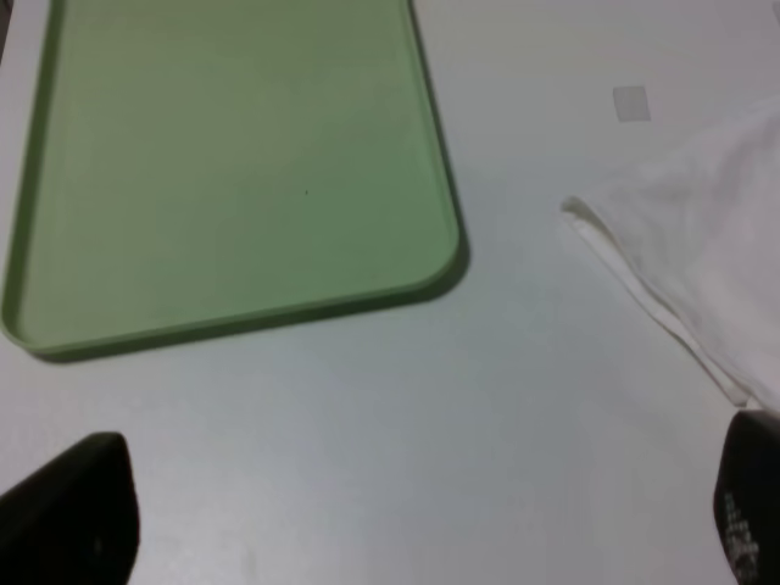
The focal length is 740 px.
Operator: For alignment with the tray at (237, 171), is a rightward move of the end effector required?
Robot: No.
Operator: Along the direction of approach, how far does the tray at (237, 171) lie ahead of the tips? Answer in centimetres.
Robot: Roughly 35.1 cm.
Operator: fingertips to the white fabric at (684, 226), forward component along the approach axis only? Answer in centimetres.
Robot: Roughly 27.0 cm.
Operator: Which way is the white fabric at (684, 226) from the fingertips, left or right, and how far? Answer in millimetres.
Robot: 148 mm right.
